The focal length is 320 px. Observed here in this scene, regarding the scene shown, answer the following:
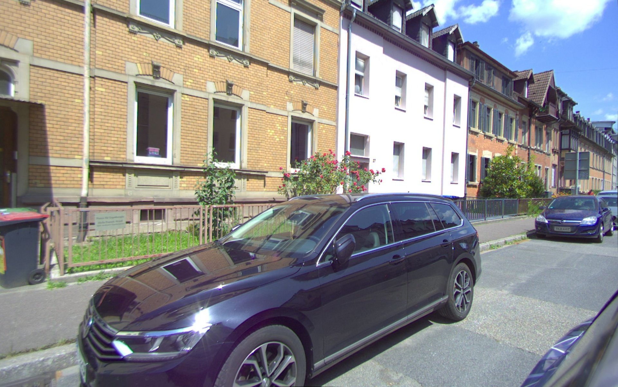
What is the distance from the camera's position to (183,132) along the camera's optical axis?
27.6 ft

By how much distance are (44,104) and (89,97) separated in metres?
1.34

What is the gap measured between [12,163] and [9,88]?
1.44 m

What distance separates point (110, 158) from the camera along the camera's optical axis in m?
7.36

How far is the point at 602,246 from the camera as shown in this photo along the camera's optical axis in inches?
350

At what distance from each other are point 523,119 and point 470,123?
9.64 meters

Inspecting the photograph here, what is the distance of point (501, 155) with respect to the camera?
63.7 ft

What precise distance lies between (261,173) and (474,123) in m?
16.2

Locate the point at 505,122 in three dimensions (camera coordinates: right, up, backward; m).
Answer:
(14.21, 4.58, -22.63)

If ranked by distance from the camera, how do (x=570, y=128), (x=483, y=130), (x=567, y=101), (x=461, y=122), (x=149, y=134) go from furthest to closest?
(x=567, y=101) > (x=570, y=128) > (x=483, y=130) > (x=461, y=122) > (x=149, y=134)

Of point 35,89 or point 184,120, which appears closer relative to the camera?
point 35,89

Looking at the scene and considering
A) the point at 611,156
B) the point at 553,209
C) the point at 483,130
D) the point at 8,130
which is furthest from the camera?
the point at 611,156

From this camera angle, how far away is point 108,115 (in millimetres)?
7327

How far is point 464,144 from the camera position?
18350mm

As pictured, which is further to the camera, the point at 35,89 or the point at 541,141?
the point at 541,141

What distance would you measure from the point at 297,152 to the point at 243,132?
15.4 feet

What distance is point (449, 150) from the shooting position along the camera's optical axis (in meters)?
17.4

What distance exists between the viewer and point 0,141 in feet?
21.1

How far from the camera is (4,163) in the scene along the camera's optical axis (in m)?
6.43

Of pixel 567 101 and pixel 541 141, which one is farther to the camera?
pixel 567 101

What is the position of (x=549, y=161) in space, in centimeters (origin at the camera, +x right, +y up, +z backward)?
(2256, 255, -2947)

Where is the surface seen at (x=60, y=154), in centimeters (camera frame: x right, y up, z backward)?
(-527, 72, -690)

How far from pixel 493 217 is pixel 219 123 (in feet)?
42.3
